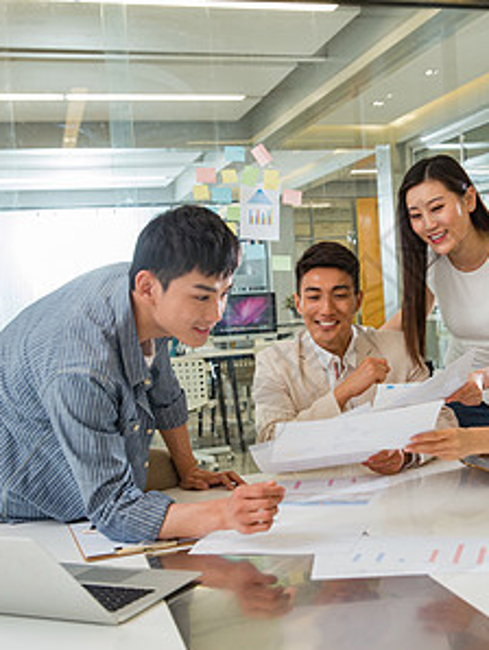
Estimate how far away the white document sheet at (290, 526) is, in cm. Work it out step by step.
Edge pixels: (208, 535), (364, 533)
True size ≈ 26.2 cm
Apparent size = sqrt((364 - 208)^2 + (535 - 533)^2) = 156 px
Focal length ≈ 860 px
Distance = focal length * true size / apparent size = 860 * 26.2 / 156 = 144.4 cm
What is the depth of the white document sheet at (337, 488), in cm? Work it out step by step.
Edge pixels: (283, 485), (391, 484)
True size ≈ 22.3 cm
Apparent size = sqrt((391 - 283)^2 + (485 - 484)^2) = 108 px
Distance = focal length * true size / apparent size = 860 * 22.3 / 108 = 177.6 cm
